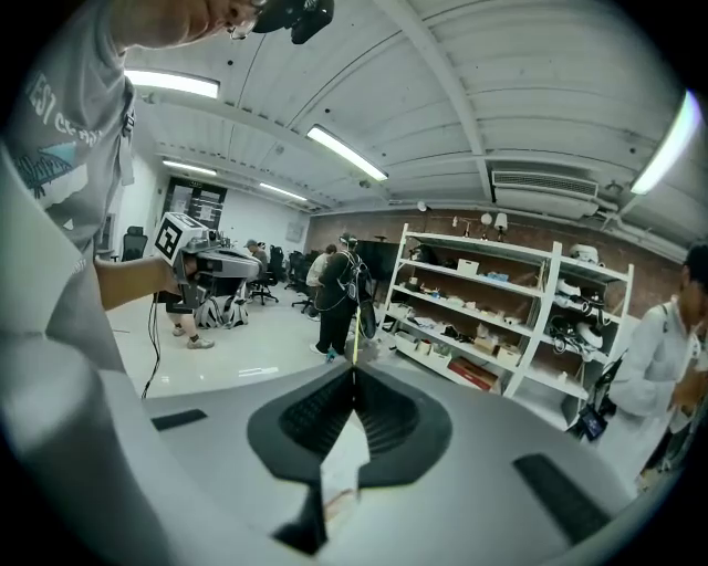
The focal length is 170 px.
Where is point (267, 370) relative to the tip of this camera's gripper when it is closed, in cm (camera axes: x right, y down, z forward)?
(-85.6, 85.2, 132.7)

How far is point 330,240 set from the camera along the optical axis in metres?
4.57

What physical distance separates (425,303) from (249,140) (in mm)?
3904

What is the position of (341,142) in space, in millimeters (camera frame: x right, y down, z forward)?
(-130, -1428, 1431)

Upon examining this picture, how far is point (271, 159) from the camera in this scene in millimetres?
2578

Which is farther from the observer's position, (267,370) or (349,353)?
(349,353)

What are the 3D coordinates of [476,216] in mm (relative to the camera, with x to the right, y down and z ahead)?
(1791, -939, 2036)

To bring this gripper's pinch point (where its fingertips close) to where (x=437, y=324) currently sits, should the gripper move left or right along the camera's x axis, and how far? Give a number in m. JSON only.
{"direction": "right", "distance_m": 1.095}

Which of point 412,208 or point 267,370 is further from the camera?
point 412,208

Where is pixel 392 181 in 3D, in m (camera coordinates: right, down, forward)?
(0.659, -1.698, 2.597)

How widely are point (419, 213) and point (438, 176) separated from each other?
0.76m

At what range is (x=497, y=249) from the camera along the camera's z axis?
1504 mm

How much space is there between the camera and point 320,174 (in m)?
2.99

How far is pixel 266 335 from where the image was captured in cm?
200.9

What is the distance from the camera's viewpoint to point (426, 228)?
103.00 inches

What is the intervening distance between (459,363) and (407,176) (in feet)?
9.03

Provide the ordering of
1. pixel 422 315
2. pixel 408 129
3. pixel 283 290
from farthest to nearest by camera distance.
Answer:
1. pixel 283 290
2. pixel 422 315
3. pixel 408 129

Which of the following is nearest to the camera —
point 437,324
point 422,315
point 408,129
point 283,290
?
point 408,129

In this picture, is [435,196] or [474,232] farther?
[435,196]

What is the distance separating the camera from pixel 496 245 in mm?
1418

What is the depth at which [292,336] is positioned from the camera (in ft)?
7.17

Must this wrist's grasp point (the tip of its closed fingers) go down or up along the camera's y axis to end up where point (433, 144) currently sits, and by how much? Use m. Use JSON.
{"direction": "up", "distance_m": 1.562}

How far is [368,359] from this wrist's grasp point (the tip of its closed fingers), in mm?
2132

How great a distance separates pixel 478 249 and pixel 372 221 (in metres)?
2.25

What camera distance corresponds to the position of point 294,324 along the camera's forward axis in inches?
99.91

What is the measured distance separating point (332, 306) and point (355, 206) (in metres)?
2.97

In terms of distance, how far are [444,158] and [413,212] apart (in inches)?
48.18
